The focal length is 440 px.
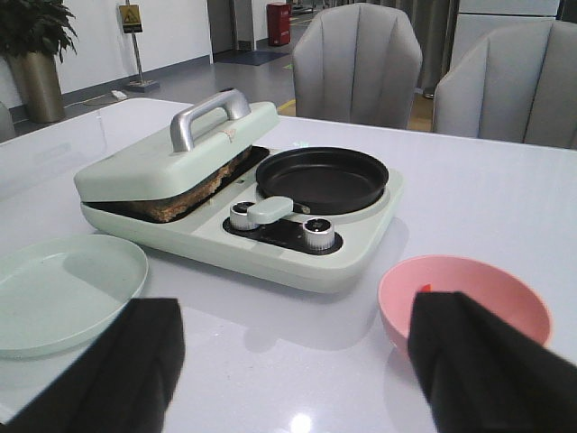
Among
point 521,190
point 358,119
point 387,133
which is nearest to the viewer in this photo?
point 521,190

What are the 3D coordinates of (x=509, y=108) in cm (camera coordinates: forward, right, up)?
(120.6, 60.3, 26.2)

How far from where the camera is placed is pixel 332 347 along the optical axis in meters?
0.400

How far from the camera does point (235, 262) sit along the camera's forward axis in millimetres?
453

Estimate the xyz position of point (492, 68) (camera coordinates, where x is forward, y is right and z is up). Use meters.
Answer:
(1.194, 0.551, 0.368)

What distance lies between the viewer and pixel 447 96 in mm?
1193

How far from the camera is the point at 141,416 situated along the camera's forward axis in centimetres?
7.4

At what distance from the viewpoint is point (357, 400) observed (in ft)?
1.159

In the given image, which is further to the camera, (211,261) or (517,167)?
(517,167)

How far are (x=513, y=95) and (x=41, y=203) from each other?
3.755 feet

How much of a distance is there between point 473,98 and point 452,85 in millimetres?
74

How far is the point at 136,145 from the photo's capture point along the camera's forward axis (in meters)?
0.570

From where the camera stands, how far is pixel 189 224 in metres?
0.480

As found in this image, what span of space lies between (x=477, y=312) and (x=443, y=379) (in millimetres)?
15

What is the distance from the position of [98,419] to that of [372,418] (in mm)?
316

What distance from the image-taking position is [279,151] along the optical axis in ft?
2.162

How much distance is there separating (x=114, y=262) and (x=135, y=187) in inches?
4.06

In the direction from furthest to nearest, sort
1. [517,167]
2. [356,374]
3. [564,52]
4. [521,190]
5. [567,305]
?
[564,52]
[517,167]
[521,190]
[567,305]
[356,374]

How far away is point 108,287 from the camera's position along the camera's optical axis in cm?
47.5

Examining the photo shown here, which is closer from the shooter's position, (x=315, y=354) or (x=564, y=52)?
(x=315, y=354)

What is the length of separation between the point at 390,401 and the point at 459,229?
28.8 cm

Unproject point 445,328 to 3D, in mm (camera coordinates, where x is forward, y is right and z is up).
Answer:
(87, 31, -24)

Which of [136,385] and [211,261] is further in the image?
[211,261]
